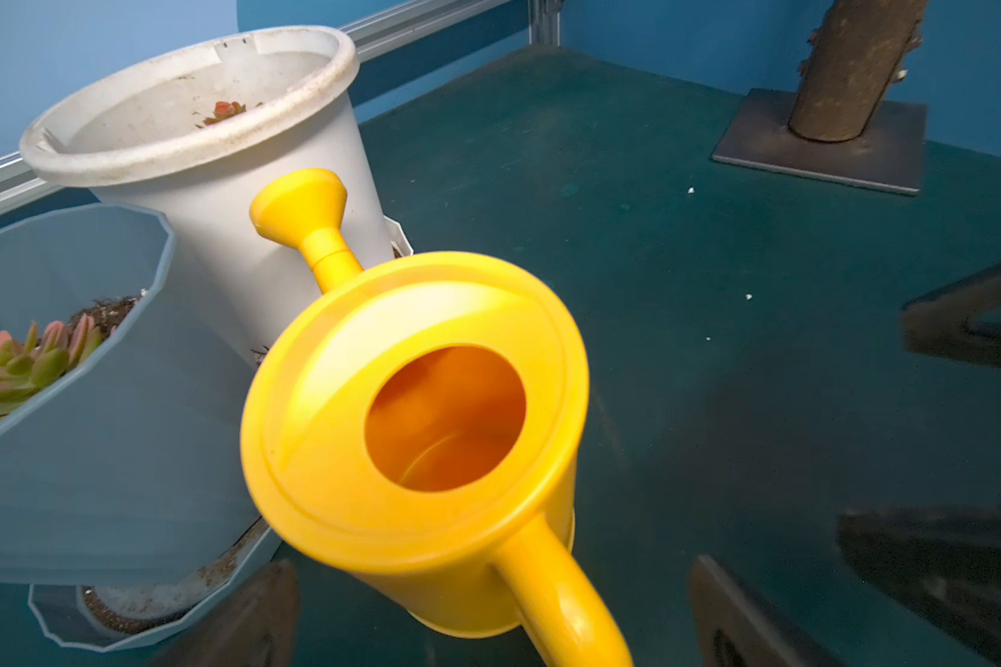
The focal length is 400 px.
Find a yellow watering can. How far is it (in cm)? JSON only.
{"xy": [370, 497], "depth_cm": 9.0}
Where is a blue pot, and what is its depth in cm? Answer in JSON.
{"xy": [97, 492], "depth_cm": 13.0}
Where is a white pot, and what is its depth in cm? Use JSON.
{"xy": [161, 162], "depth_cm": 16.4}
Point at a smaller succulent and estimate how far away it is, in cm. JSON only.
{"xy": [25, 366], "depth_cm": 15.1}
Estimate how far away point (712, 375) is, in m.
0.23
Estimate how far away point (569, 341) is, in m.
0.10
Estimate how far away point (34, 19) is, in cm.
32.6
